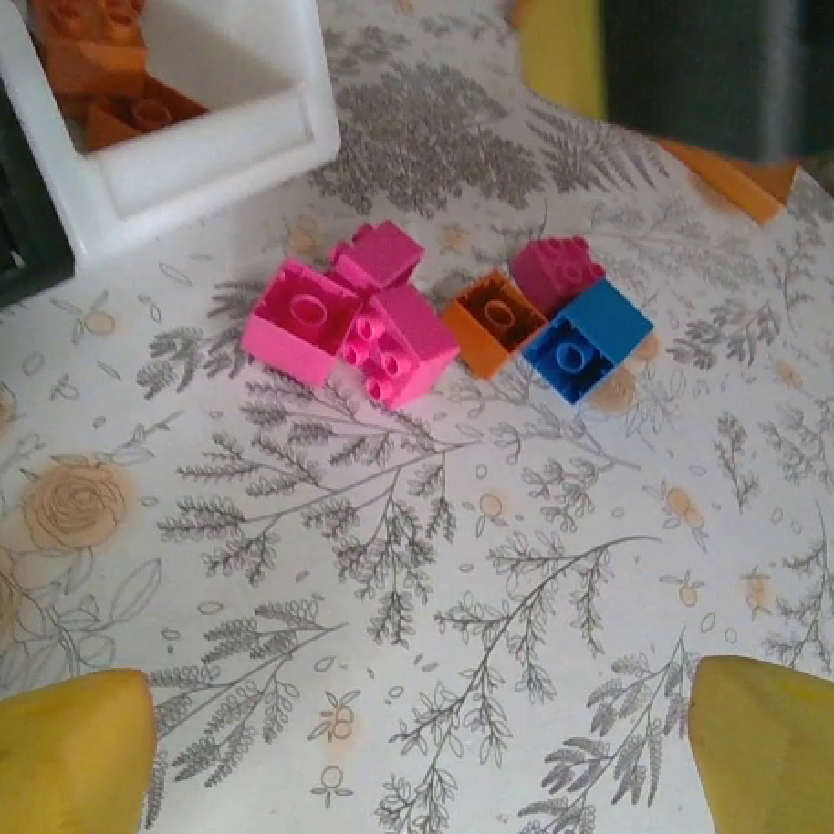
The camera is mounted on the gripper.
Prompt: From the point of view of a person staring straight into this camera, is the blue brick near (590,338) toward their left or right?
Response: left

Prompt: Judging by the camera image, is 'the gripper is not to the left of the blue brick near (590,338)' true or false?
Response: false

